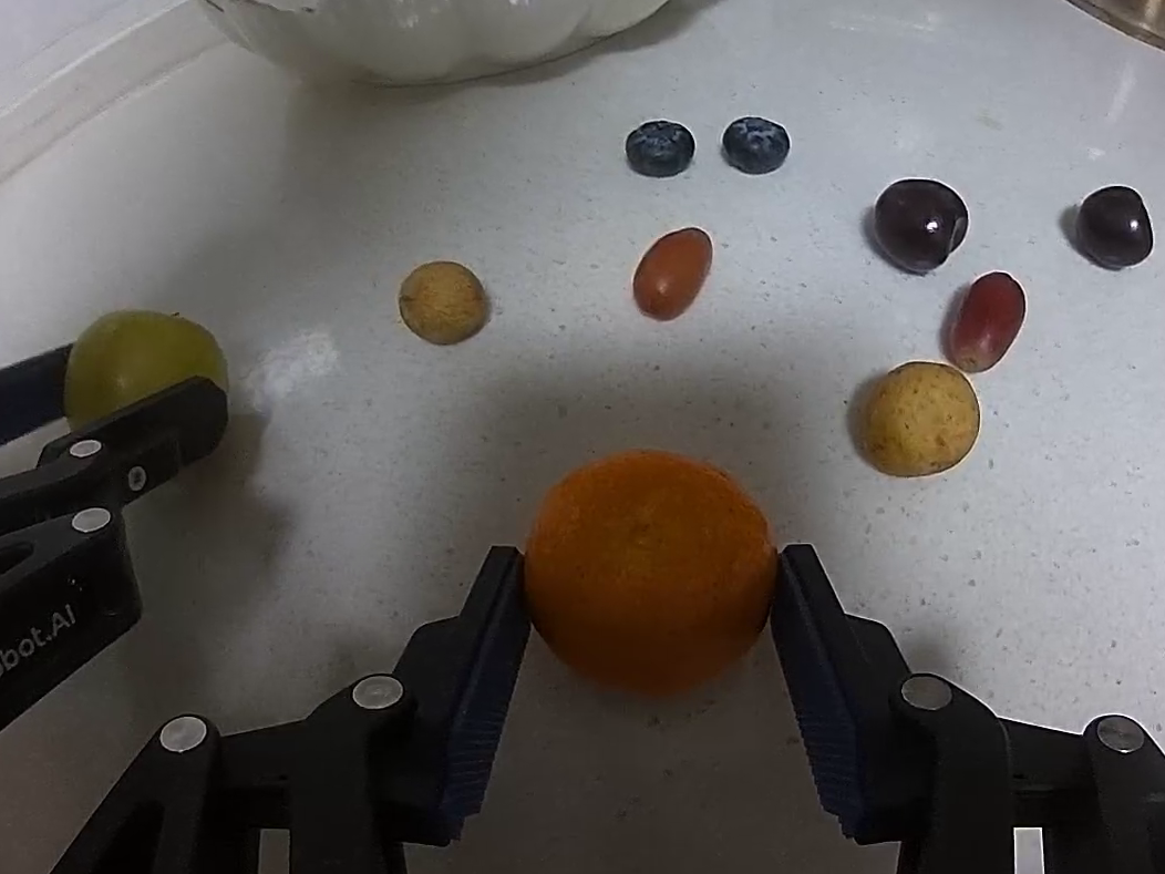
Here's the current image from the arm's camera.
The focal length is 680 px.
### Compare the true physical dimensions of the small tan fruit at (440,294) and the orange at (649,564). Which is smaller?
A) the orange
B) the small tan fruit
B) the small tan fruit

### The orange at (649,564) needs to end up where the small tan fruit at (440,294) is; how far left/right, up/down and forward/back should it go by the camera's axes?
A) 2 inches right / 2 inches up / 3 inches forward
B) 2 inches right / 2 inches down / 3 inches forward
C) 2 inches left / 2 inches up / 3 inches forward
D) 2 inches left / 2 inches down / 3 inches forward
C) 2 inches left / 2 inches up / 3 inches forward

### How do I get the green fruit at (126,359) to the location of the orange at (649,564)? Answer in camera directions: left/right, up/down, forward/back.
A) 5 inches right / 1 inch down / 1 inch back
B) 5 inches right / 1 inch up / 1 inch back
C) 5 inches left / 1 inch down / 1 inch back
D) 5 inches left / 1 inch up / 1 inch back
A) 5 inches right / 1 inch down / 1 inch back

